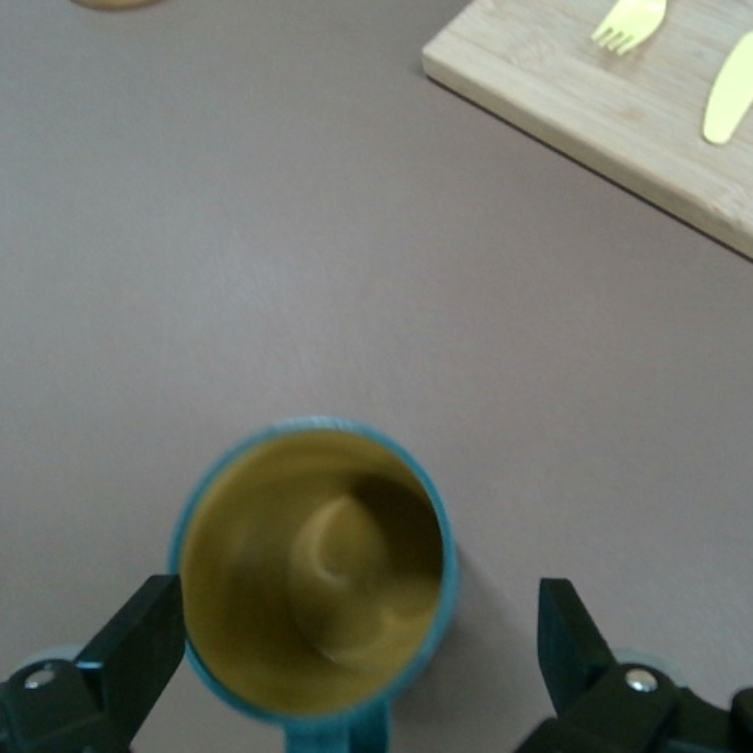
> With 0.05 m more along my pointing direction, would I still be short of the cup at (316, 556)?
1) No
2) Yes
2)
> The gripper needs to line up with the cup at (316, 556); what side-to-side move does that take?
1) 0.026 m right
2) 0.026 m left
2)
